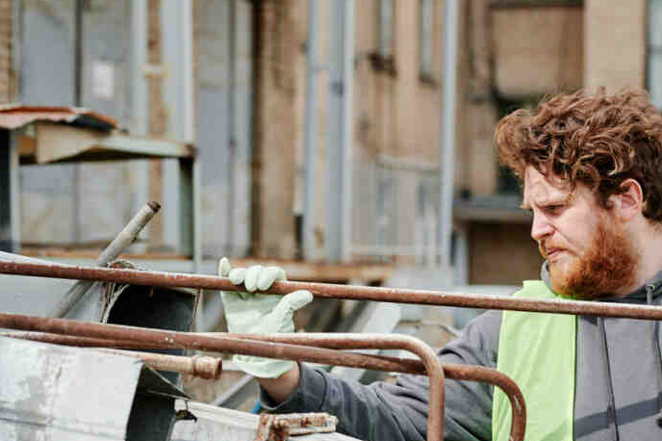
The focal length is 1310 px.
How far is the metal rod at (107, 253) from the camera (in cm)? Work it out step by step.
Opposite edges: (156, 201), (57, 317)
Real size: about 29.9 cm
Size in the image = sqrt((156 - 57)^2 + (317 - 201)^2) = 153 px
Distance = focal length * real size / size in the image = 1310 * 29.9 / 153 = 256.0 cm
